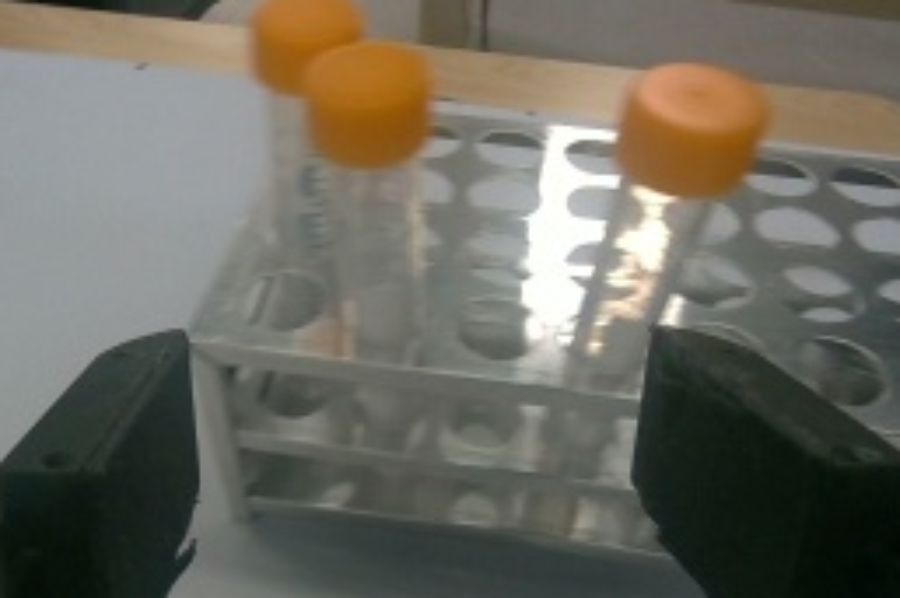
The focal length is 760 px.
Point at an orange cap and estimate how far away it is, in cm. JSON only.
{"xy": [695, 113], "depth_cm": 10.9}
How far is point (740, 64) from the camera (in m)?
1.861
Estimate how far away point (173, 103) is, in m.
0.369
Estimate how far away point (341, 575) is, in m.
0.204
